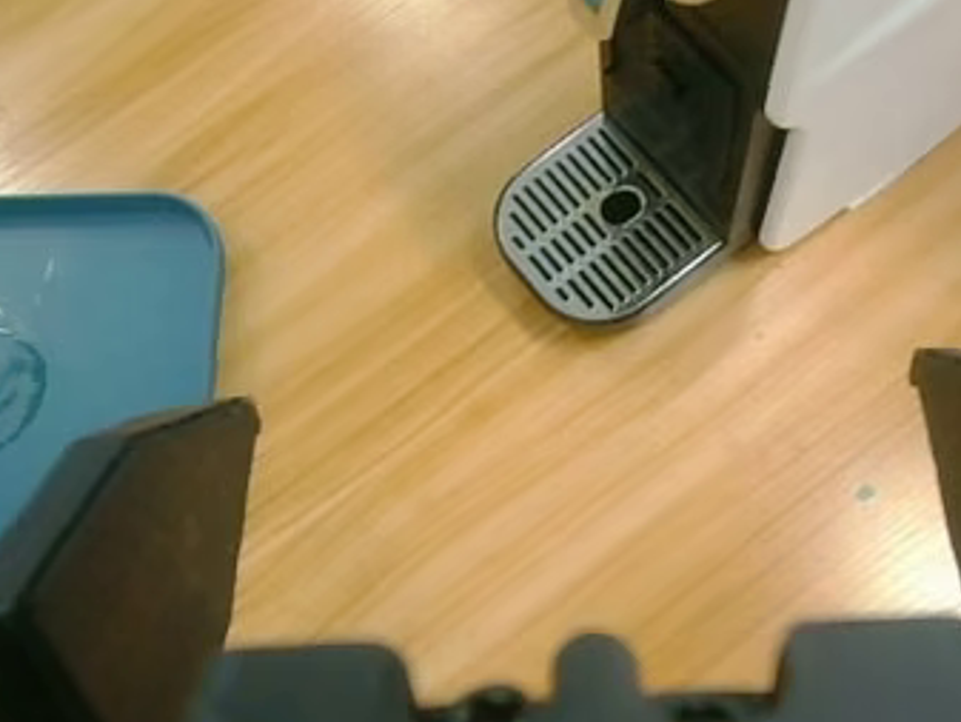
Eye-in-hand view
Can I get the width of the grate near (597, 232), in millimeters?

The real width of the grate near (597, 232) is roughly 73 millimeters.

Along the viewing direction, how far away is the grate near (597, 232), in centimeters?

The grate near (597, 232) has a depth from the camera of 35.9 centimeters.

